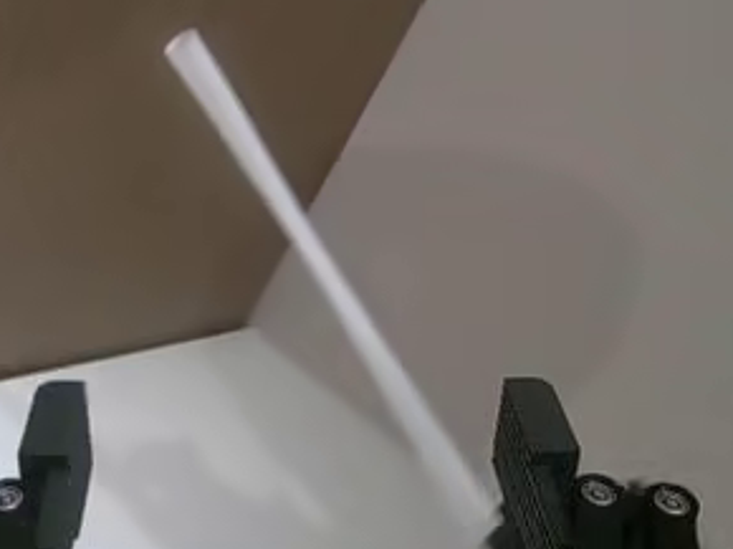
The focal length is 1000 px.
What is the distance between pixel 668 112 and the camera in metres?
0.65

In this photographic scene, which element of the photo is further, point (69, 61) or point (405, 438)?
point (405, 438)

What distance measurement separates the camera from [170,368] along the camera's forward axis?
69.9 centimetres

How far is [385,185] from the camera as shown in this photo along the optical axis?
0.76m

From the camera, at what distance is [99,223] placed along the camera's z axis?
0.60 metres

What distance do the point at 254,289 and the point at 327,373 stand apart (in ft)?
0.29

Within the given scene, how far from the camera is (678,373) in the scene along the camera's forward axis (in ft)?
2.17

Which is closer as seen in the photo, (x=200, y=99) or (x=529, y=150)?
(x=200, y=99)

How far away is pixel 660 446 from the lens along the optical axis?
66.9cm

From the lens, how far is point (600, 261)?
681mm

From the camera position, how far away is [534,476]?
17.0 cm

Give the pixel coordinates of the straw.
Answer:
(312, 266)

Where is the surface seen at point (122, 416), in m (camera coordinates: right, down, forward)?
(-0.152, 0.088, 0.613)

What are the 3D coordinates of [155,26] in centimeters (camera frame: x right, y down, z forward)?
(-11.6, -13.6, 52.9)

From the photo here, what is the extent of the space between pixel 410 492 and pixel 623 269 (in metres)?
0.21

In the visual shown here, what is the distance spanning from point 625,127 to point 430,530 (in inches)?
11.62

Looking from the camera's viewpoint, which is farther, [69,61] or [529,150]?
[529,150]
